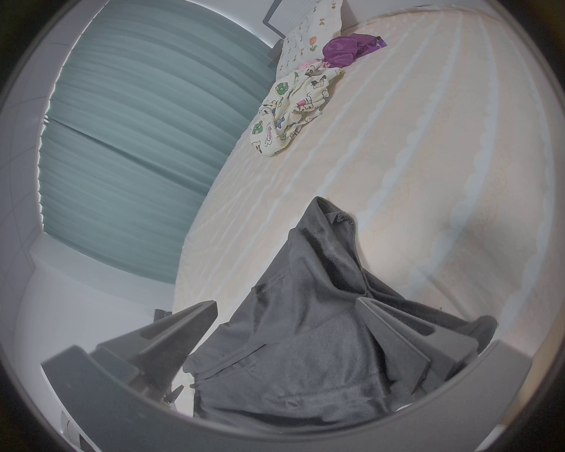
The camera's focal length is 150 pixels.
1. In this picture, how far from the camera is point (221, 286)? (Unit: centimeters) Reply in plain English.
Its depth is about 33.8 centimeters.
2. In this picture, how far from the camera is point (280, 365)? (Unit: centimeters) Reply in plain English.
Its depth is about 13.5 centimeters.
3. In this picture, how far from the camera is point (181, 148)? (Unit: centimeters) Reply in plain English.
Its depth is about 119.6 centimeters.
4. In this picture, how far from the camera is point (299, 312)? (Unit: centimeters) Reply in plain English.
Its depth is about 14.1 centimeters.
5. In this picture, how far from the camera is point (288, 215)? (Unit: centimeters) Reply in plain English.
Its depth is about 23.9 centimeters.
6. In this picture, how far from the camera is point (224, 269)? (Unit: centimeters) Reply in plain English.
Its depth is about 36.1 centimeters.
